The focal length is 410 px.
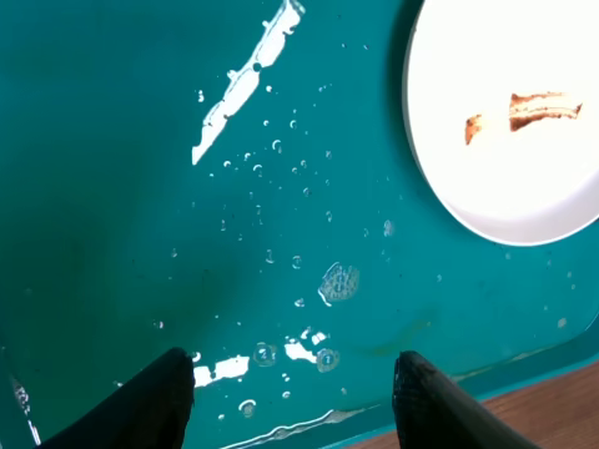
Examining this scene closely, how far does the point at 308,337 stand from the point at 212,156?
0.389 feet

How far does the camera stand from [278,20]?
196 millimetres

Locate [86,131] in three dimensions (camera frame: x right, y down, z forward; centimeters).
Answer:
(-9.7, -4.2, 18.3)

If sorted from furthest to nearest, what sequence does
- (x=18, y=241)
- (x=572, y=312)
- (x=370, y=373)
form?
(x=572, y=312)
(x=370, y=373)
(x=18, y=241)

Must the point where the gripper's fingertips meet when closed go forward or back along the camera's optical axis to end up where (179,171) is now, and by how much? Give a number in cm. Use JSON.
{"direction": "forward", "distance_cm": 10.3}

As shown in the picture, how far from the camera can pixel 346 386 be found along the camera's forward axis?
0.842 feet

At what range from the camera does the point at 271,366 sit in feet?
0.78

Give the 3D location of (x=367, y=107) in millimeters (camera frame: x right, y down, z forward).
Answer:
(37, -63, 219)

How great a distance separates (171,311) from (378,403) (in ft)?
0.49

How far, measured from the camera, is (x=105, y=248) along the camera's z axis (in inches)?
7.74

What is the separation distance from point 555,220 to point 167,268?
0.770 ft

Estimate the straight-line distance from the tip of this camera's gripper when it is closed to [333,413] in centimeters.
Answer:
18.6

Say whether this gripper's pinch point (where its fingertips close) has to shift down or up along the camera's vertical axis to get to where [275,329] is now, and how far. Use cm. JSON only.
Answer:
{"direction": "down", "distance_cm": 2.7}

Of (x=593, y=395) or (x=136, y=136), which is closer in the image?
(x=136, y=136)

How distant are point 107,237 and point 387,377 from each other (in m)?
0.19

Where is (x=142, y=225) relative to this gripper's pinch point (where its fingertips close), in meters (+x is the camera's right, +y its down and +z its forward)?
(-0.075, -0.034, 0.104)

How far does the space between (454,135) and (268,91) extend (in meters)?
0.11

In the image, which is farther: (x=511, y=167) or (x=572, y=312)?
(x=572, y=312)

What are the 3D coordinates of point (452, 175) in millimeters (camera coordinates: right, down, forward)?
(88, -28, 235)

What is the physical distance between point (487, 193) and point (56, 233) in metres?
0.24

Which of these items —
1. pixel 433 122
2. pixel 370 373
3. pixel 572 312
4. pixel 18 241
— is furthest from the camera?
pixel 572 312

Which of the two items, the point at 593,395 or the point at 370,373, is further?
the point at 593,395

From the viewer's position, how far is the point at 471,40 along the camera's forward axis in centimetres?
22.2

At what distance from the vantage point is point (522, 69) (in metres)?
0.24

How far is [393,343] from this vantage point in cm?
26.0

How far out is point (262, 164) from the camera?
21.0 centimetres

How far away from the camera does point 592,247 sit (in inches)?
11.48
